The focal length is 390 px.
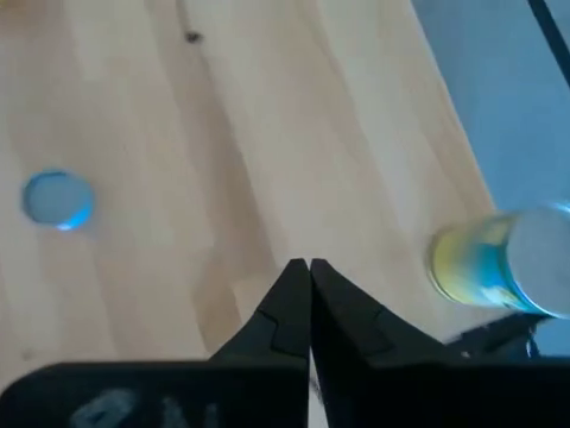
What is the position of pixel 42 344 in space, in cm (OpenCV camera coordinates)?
(-26.8, 14.4, 40.9)

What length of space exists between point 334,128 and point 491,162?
135.9 cm

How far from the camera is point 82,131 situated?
1.486ft

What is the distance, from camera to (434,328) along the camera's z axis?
1.036 feet

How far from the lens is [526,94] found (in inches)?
60.81

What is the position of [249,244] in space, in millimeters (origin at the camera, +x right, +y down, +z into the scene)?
(-42, 36, 457)

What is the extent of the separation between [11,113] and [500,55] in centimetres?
171.7

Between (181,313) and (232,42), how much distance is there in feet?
0.96

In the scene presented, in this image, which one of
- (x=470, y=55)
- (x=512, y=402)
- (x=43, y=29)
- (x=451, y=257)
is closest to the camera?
(x=512, y=402)

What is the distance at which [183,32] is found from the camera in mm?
491

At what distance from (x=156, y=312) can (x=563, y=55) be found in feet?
6.21

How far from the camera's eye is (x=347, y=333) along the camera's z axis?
7.1 cm

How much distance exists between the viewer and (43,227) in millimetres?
429

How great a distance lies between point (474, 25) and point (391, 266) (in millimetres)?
1638

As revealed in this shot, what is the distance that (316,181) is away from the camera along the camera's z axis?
323mm

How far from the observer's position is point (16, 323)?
1.341 feet

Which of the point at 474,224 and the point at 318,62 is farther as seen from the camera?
the point at 318,62

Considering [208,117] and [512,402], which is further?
[208,117]

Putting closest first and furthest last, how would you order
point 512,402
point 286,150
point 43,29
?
point 512,402 → point 286,150 → point 43,29

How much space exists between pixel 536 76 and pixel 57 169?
1778mm

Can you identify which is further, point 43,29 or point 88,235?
point 43,29

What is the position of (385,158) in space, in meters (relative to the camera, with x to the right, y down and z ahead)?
(0.086, -0.048, 0.334)

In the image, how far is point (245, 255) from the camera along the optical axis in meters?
0.45
